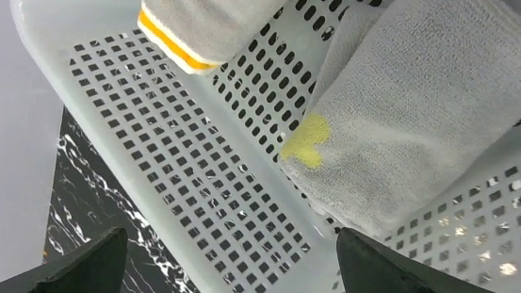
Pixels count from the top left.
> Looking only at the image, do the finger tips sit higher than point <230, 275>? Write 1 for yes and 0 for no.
1
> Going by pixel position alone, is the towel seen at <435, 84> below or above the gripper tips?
above
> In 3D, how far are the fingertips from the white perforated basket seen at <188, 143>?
16.4 centimetres
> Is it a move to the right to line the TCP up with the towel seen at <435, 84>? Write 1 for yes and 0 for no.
1
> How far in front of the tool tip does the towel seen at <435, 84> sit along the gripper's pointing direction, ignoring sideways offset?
5.9 centimetres
